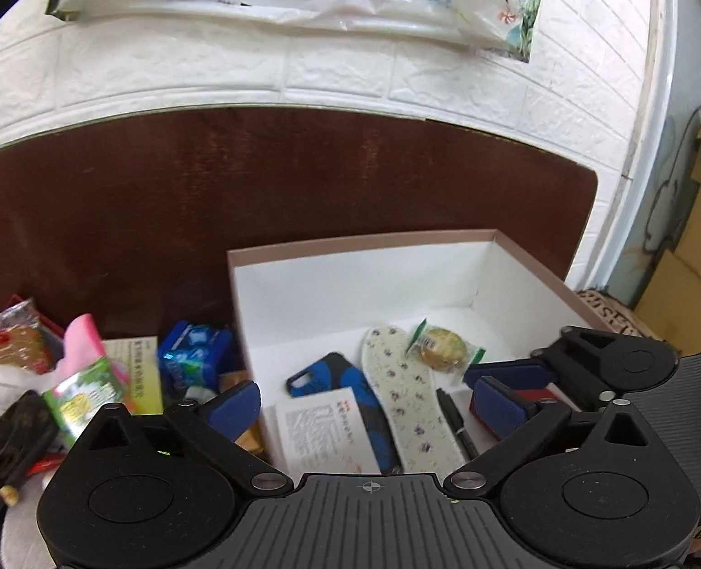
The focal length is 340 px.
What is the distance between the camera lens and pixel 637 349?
12.2cm

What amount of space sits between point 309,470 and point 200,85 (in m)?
0.311

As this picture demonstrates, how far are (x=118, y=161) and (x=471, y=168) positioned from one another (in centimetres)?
33.3

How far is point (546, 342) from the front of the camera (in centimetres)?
32.3

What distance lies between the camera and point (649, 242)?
2.484ft

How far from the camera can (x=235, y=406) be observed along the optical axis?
0.389ft

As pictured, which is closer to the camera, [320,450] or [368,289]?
[320,450]

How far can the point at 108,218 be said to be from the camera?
22.4cm

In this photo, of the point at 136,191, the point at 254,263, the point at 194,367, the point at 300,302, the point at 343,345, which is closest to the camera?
the point at 136,191

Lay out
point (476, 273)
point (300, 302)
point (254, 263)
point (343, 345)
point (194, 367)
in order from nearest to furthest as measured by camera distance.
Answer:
point (194, 367), point (254, 263), point (300, 302), point (343, 345), point (476, 273)

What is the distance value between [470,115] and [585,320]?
10.03 inches

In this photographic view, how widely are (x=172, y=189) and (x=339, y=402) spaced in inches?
8.69

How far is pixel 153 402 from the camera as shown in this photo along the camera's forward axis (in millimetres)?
235

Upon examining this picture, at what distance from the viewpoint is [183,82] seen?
215mm

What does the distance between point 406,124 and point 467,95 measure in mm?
111

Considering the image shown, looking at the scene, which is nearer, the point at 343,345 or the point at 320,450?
the point at 320,450

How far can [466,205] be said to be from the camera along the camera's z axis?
35.6 cm

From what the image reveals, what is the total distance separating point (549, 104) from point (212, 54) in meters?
0.423

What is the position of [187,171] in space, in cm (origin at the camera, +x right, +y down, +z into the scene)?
(-12.9, -9.0, 23.6)

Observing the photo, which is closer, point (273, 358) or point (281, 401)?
point (281, 401)

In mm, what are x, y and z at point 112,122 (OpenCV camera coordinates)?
(-183, -125, 189)

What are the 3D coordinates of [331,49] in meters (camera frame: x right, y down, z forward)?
(-0.019, -0.208, 0.248)

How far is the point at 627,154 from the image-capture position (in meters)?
0.505
